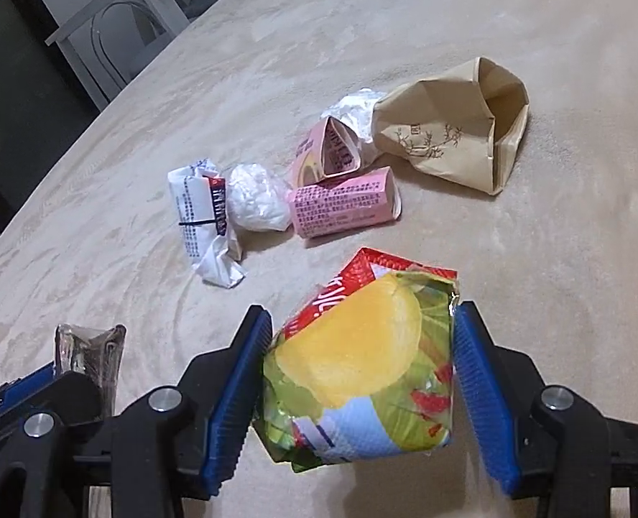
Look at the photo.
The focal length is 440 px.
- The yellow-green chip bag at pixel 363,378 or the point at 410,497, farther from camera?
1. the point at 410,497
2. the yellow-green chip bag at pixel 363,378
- 1
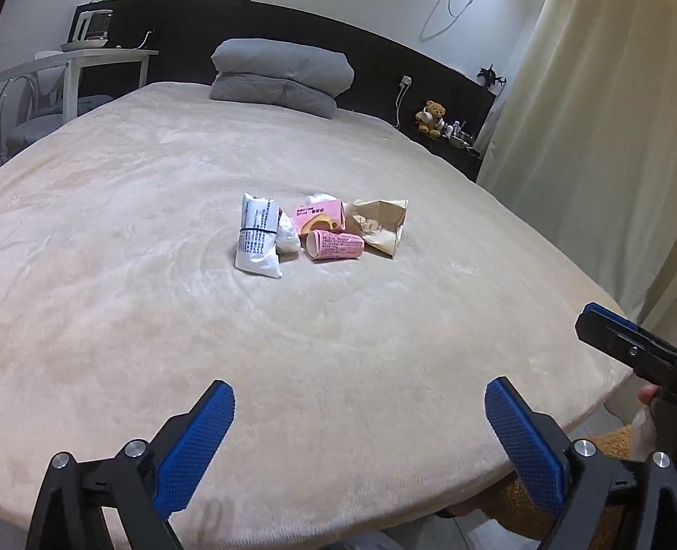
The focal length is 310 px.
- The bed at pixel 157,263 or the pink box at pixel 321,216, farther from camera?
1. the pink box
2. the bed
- 1
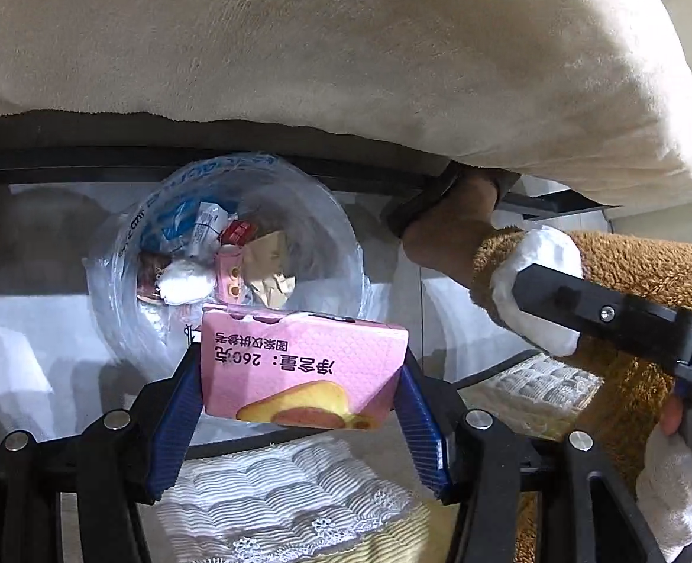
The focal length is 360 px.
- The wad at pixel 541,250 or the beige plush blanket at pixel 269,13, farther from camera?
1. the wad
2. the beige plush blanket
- 1
